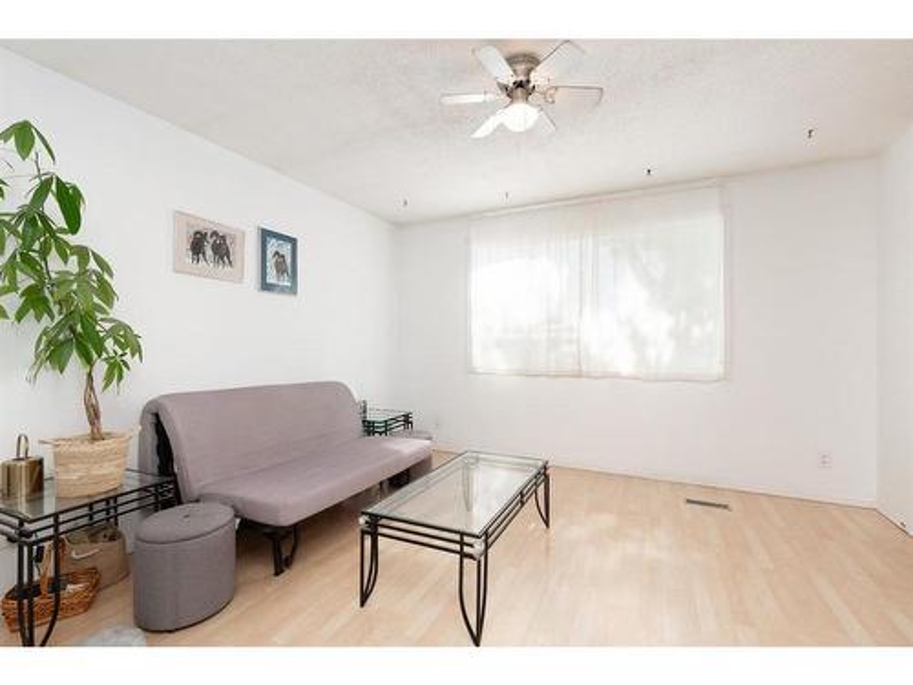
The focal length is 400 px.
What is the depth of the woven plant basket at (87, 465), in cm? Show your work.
Edge pixels: (42, 441), (130, 441)
Actual size ≈ 35.7 cm
Size in pixels = 130 - 42 = 88 px
Distance from the camera = focal length × actual size / size in pixels = 400 × 35.7 / 88 = 162.3 cm
